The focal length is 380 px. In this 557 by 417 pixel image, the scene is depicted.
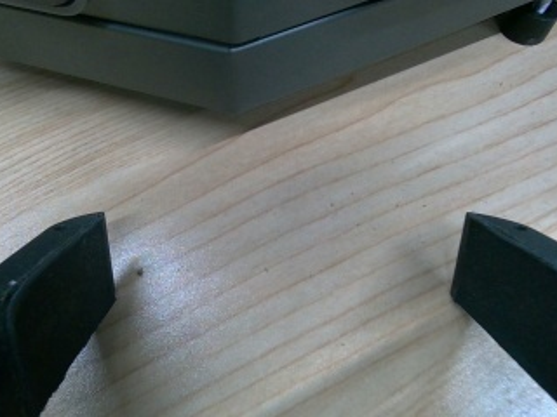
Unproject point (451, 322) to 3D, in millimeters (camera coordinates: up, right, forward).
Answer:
(-41, 61, 140)

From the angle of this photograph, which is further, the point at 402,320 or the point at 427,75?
the point at 427,75

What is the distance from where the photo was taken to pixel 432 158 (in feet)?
0.58

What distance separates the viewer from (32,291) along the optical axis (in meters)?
0.06

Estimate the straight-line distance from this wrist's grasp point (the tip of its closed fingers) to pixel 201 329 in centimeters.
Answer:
4.5

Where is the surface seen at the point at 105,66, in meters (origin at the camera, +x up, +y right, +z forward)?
(0.057, -0.069, 0.145)

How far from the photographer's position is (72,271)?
7.6cm

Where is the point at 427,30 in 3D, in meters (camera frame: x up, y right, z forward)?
(0.078, 0.064, 0.170)

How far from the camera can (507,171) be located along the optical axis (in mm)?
176

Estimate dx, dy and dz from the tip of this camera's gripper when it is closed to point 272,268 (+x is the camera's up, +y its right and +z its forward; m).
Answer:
(-0.015, -0.002, 0.028)

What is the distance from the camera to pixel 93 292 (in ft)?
0.28

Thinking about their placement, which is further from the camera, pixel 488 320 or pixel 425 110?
pixel 425 110

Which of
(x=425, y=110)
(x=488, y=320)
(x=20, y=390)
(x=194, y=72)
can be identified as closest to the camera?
(x=20, y=390)

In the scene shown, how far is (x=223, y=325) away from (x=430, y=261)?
8.2cm

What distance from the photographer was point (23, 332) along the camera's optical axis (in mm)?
60

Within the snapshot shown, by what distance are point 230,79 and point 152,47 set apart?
0.03 m

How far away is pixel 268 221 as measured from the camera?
15.1cm

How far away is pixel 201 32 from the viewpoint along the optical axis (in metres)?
0.12

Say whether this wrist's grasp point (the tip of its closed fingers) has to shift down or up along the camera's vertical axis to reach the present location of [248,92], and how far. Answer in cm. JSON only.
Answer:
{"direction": "up", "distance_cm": 5.1}

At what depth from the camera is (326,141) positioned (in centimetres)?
17.4

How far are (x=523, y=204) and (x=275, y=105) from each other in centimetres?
11.6

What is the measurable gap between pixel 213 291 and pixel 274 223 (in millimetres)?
36

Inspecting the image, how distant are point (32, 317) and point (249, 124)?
0.13 metres

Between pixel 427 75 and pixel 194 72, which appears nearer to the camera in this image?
pixel 194 72

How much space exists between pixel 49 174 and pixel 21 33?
0.188 feet

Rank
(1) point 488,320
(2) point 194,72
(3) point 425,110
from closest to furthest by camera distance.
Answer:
1. (1) point 488,320
2. (2) point 194,72
3. (3) point 425,110

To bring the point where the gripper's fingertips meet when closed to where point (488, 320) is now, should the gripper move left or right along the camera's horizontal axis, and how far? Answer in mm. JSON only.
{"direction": "right", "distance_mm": 52}
